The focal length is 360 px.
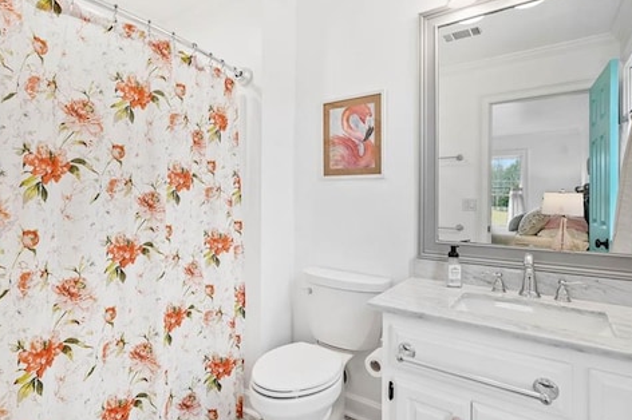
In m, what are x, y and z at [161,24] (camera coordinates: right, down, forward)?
(-1.06, -1.27, 2.34)

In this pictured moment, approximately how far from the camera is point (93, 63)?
3.99 feet

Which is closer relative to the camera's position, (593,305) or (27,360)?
(27,360)

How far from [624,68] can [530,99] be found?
0.29 meters

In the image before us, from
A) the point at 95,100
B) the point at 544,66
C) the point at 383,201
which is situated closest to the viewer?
the point at 95,100

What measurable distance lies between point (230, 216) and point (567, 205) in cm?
148

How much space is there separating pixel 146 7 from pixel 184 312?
192 cm

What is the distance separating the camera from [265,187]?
6.45 ft

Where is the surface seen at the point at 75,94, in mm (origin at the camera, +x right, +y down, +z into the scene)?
(-842, -404, 1171)

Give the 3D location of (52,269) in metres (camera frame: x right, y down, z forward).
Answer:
(-0.88, 0.20, 1.12)

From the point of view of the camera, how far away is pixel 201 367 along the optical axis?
1706 mm

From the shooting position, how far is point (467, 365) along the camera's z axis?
1.20 metres

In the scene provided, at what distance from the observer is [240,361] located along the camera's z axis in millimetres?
1934

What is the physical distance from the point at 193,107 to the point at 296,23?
3.09 feet

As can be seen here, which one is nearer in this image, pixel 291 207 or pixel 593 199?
pixel 593 199

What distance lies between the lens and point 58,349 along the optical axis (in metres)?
1.14

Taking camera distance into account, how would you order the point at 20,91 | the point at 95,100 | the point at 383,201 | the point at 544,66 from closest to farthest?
the point at 20,91, the point at 95,100, the point at 544,66, the point at 383,201

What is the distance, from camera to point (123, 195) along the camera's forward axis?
4.32 feet

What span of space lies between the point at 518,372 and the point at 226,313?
129cm

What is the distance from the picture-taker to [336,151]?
201 centimetres

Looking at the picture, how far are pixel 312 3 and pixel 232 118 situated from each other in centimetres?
85

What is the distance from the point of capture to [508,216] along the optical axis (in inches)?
62.4

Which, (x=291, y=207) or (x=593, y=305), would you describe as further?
(x=291, y=207)
